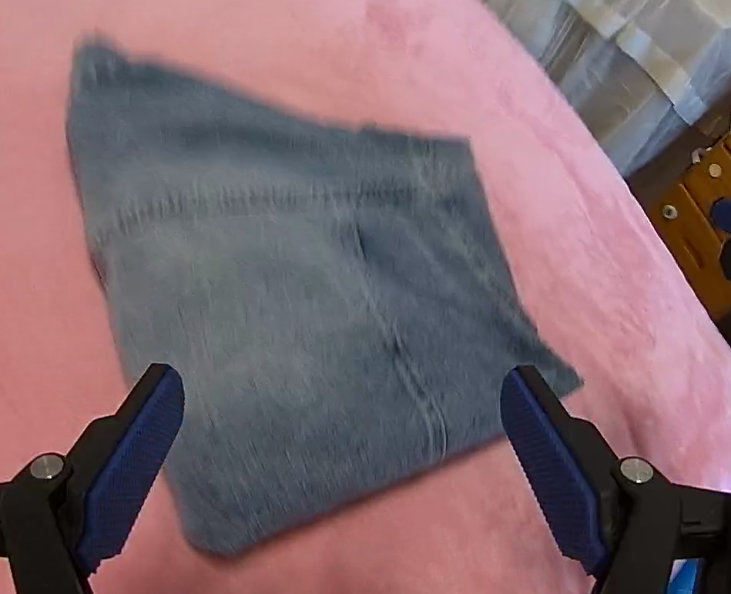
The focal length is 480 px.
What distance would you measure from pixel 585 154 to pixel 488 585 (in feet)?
1.751

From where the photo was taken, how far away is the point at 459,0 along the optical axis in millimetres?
657

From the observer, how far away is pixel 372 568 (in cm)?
27.2

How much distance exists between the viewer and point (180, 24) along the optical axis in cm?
42.3

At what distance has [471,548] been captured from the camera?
0.982 feet

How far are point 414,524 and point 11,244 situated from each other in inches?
13.56

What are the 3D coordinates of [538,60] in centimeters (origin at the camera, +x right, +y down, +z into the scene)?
(47.2, -61.4, 109.2)

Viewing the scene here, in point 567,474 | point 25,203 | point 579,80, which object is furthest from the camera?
point 579,80

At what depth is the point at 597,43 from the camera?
94.2 cm

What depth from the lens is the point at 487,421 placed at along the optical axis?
1.095 ft

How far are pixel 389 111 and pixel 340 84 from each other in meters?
0.059

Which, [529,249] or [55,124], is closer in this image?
[55,124]

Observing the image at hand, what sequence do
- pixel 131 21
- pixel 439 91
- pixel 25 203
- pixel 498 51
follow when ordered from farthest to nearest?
pixel 498 51, pixel 439 91, pixel 131 21, pixel 25 203

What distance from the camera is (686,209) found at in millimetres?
998

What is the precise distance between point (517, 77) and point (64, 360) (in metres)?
0.640

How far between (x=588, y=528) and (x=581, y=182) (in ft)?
1.830

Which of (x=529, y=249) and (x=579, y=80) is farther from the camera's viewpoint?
(x=579, y=80)

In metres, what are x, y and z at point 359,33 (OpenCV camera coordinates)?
(-0.004, -0.320, 0.516)

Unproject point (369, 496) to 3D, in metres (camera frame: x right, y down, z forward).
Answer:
(0.004, 0.131, 0.293)

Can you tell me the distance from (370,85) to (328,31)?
0.326ft

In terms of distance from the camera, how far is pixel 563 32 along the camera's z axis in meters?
1.004

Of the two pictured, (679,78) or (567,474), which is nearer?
(567,474)

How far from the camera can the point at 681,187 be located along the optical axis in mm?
1001
